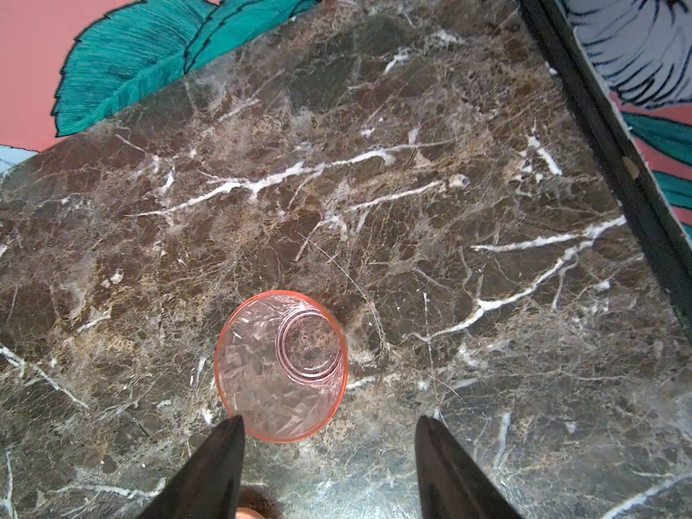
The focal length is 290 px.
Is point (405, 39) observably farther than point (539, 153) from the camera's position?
Yes

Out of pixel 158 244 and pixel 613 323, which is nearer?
pixel 613 323

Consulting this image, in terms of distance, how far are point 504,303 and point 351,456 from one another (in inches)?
6.93

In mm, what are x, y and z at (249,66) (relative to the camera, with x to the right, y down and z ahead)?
(-102, -187, 304)

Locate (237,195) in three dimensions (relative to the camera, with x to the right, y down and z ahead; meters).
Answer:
(-0.110, -0.059, 0.287)

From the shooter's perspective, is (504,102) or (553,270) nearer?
(553,270)

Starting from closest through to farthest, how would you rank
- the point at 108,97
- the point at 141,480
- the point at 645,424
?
1. the point at 645,424
2. the point at 141,480
3. the point at 108,97

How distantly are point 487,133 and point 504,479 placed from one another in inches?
10.53

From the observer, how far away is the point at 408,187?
270mm

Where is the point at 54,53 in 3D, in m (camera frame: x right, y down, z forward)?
(-0.274, -0.181, 0.262)

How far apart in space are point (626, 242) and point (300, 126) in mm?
291

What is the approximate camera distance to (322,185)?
27.9 centimetres

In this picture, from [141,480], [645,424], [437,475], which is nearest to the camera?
[437,475]

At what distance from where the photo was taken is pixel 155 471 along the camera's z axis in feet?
0.853

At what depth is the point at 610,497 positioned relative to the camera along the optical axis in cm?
22.5

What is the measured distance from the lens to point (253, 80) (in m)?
0.301

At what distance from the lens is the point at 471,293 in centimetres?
25.3

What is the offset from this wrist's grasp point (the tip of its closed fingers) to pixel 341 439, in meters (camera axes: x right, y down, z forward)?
(0.003, 0.092, 0.155)

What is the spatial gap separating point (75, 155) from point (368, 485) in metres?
0.440

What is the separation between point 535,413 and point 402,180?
0.683ft

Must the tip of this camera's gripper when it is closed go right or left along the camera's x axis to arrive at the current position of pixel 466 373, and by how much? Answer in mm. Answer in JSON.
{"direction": "right", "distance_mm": 106}

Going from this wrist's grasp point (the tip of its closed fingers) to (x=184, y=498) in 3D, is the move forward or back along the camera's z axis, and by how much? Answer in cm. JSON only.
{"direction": "back", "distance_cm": 3.3}

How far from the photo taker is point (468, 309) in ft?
0.826

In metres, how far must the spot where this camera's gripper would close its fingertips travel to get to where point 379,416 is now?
0.175

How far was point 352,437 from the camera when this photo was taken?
0.811 ft

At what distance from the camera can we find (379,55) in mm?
290

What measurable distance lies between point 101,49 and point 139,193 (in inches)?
5.07
